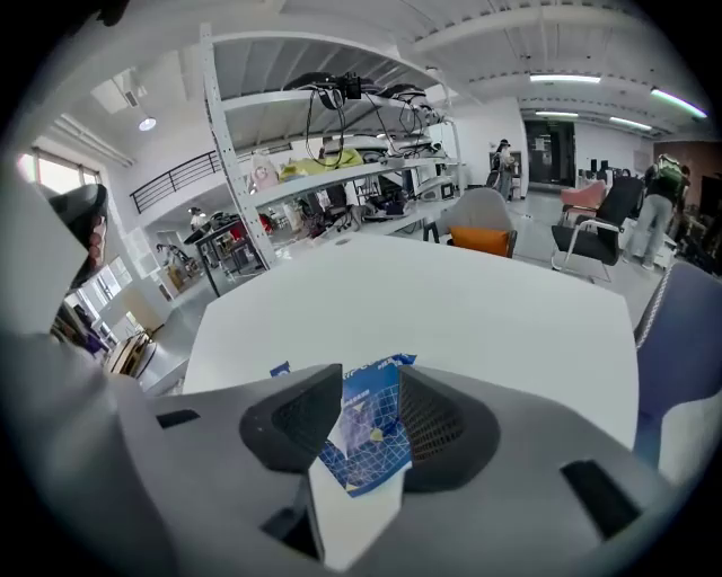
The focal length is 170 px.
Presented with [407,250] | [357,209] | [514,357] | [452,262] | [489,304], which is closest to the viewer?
[514,357]

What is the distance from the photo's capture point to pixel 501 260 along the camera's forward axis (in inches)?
10.68

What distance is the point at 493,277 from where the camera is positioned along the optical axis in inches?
9.62

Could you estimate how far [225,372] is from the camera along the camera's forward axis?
20.9cm

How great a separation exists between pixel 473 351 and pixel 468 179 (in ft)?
18.84

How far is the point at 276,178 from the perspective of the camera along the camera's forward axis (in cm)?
62.5

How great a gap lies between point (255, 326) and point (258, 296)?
5.06 inches

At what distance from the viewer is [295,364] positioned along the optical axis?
0.20m

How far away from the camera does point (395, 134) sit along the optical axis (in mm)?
1524

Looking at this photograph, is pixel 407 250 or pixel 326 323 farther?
pixel 407 250

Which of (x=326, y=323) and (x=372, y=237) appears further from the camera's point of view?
(x=372, y=237)

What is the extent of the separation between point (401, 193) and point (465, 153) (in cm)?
444.8

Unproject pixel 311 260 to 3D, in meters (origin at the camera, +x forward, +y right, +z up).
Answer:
(0.514, -0.172, 0.062)

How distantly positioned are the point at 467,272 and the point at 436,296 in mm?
87

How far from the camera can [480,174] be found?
3.76 m

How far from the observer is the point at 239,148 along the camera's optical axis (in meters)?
0.79

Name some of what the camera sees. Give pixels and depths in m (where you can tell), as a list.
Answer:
- tabletop (452, 293): 0.244 m
- orange cushion (480, 231): 0.853 m
- wrapper (367, 434)

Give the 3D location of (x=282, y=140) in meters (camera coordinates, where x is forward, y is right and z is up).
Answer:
(0.949, -0.613, 1.021)
